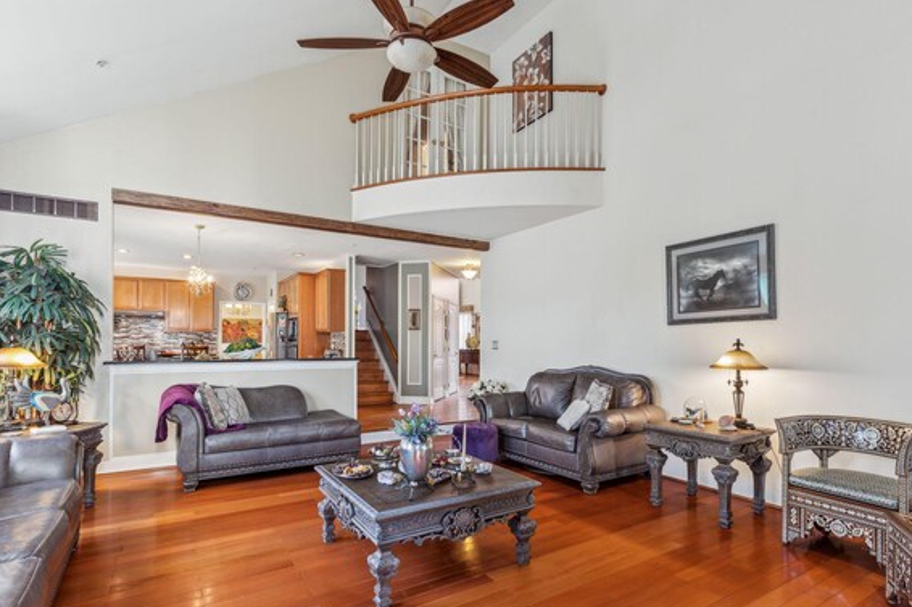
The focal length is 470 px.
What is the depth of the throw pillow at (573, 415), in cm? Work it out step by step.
Edge pixels: (585, 400), (563, 429)
Real size ~ 33.2 cm
Apparent size = sqrt((585 - 563)**2 + (429 - 400)**2) = 36 px
Distance = focal length * real size / apparent size = 470 * 33.2 / 36 = 433.4 cm
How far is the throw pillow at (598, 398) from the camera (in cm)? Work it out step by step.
Edge pixels: (605, 382), (592, 412)
Real size ~ 30.7 cm
Apparent size = sqrt((605 - 592)**2 + (412 - 382)**2) = 33 px
Distance = focal length * real size / apparent size = 470 * 30.7 / 33 = 437.2 cm
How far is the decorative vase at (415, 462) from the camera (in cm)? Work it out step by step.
Edge pixels: (414, 440), (414, 486)
Real size ~ 25.7 cm
Apparent size = 486 - 440 = 46 px
Distance = focal length * real size / apparent size = 470 * 25.7 / 46 = 262.6 cm
